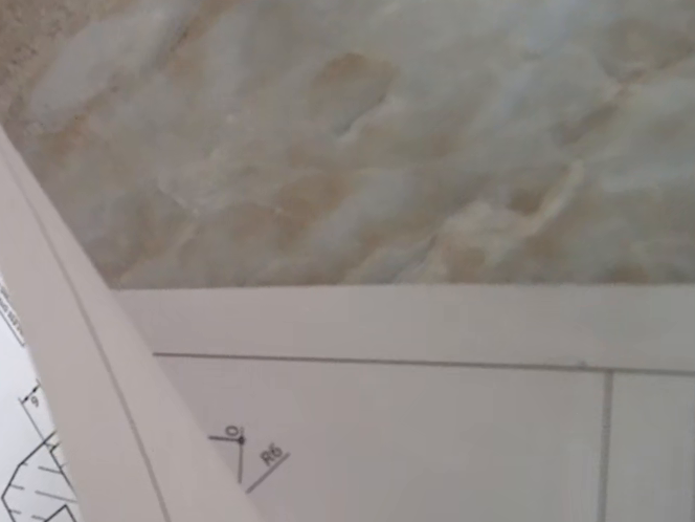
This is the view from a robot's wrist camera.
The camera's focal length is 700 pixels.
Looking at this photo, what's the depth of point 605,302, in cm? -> Looks like 10.5 cm.
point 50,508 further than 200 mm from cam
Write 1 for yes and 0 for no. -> 0
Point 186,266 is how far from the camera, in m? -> The camera is 0.115 m from point 186,266.
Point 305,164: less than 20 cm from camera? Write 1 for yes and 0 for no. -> 1
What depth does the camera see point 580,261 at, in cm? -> About 10.6 cm.
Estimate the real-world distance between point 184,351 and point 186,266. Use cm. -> About 1.3 cm, straight-line.
